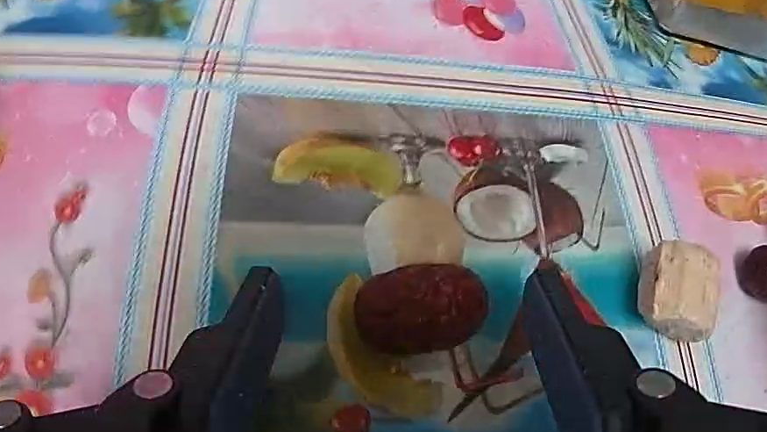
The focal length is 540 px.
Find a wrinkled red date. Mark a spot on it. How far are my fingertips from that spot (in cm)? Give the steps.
Where the fingertips would meet: at (403, 277), depth ≈ 13.1 cm
Wrinkled red date: at (423, 307), depth ≈ 11.8 cm
Ahead = object depth − fingertip depth = 11.8 − 13.1 = -1.3 cm
Right of the fingertips ≈ 0.5 cm
Down from the fingertips ≈ 0.4 cm
Total distance = √(ahead² + right² + down²) = √((-1.3)² + 0.5² + 0.4²) = 1.4 cm
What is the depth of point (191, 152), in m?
0.150
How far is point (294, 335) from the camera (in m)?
0.124
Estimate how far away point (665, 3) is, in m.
0.236
